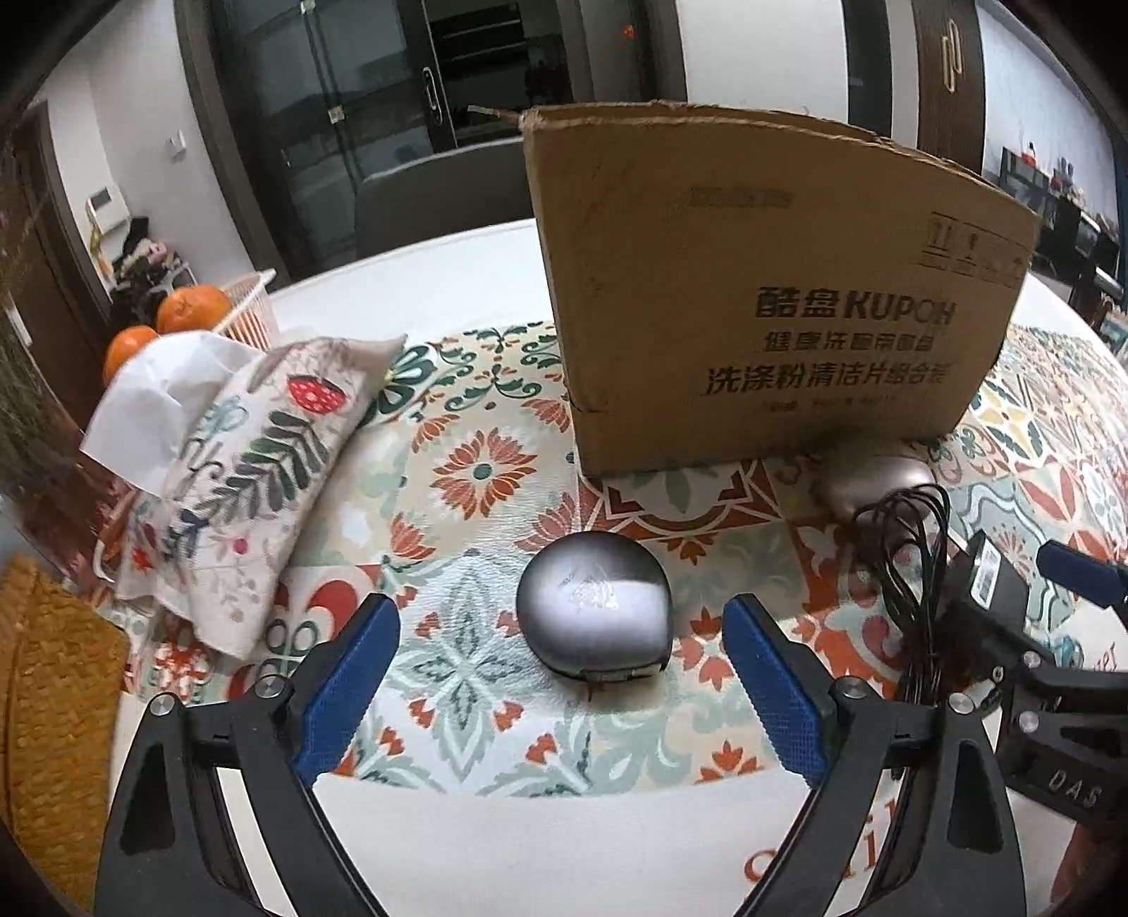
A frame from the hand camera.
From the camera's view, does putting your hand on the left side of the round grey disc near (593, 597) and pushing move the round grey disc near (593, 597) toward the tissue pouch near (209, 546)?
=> No
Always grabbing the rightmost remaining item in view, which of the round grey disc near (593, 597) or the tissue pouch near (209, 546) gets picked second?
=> The tissue pouch
